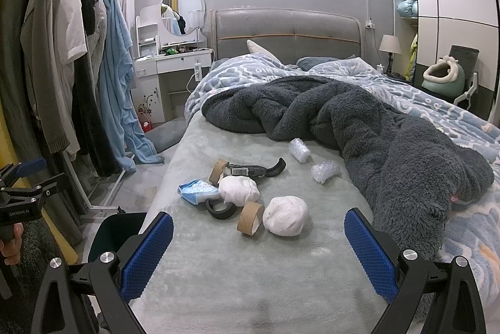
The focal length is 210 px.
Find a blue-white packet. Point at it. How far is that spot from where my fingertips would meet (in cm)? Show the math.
Where the fingertips would meet: at (260, 208), depth ≈ 12.9 cm
Blue-white packet: at (197, 191), depth ≈ 35.2 cm
Ahead = object depth − fingertip depth = 35.2 − 12.9 = 22.3 cm
Right of the fingertips ≈ -10.8 cm
Down from the fingertips ≈ 3.5 cm
Distance = √(ahead² + right² + down²) = √(22.3² + (-10.8)² + 3.5²) = 25.0 cm
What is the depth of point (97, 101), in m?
0.96
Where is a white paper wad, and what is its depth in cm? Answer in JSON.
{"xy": [286, 220], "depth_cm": 27.0}
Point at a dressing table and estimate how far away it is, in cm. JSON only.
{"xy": [173, 62], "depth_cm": 158.0}
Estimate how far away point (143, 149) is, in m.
1.38
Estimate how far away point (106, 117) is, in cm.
101.4
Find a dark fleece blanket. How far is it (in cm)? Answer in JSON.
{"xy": [363, 124], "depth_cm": 41.2}
